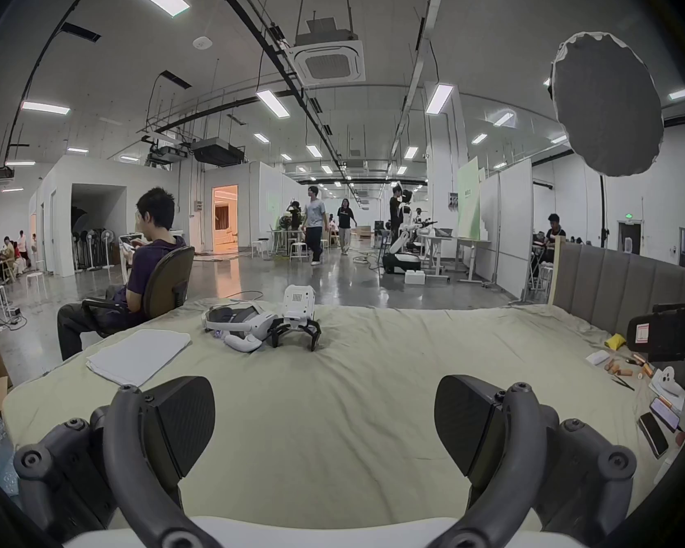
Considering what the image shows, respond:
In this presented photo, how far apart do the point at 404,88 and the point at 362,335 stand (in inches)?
267.79

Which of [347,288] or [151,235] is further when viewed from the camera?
[347,288]

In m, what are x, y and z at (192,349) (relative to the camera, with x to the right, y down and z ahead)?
(-0.468, 0.243, 0.605)

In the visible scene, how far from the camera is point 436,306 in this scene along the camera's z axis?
253.5 cm

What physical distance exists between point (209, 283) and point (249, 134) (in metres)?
5.730

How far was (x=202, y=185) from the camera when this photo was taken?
6433 mm

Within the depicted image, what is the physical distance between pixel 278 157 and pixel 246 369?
8.174 m

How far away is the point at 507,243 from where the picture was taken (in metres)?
2.781

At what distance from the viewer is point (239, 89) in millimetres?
4334

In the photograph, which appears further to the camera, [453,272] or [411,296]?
[453,272]

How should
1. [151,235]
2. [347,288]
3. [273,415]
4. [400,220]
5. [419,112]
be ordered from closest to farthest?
[273,415] → [151,235] → [347,288] → [400,220] → [419,112]

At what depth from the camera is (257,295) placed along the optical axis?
9.216ft

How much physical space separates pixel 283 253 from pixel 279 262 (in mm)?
1039

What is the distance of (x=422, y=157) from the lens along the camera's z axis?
6430mm

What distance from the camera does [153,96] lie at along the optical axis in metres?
3.720

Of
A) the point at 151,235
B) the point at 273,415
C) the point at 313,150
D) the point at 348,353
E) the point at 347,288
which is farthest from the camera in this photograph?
the point at 313,150

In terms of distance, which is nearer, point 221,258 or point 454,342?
point 454,342

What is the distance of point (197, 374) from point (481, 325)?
1.017 metres

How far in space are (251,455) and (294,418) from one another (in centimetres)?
12.0

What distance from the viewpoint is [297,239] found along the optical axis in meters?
6.062

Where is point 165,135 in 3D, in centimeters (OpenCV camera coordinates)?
(-469.0, -373.8, 425.1)

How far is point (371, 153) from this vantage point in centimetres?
744.9

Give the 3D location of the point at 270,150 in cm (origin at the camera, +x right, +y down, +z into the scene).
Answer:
(-247.6, -432.4, 709.0)
